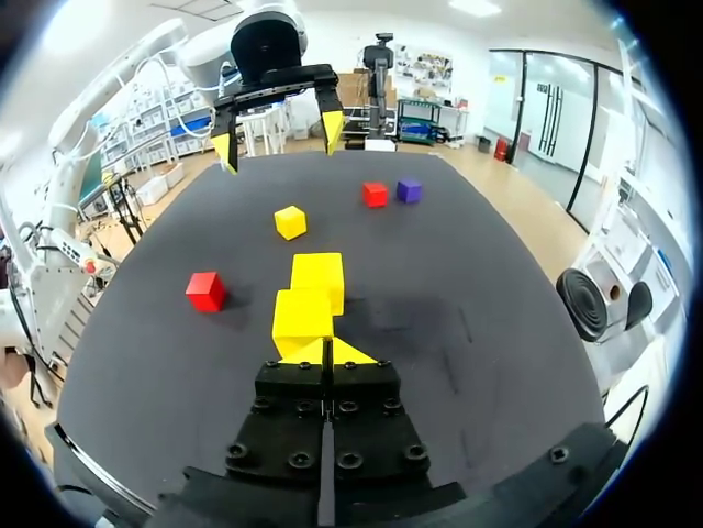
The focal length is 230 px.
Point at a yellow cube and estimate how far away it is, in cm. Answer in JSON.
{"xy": [315, 270], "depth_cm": 13.8}
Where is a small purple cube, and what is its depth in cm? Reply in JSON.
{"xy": [409, 187], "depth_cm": 35.5}
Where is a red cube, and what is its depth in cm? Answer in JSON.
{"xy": [205, 292], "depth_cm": 19.9}
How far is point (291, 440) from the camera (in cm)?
4.6
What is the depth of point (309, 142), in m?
3.491
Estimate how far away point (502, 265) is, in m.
0.257
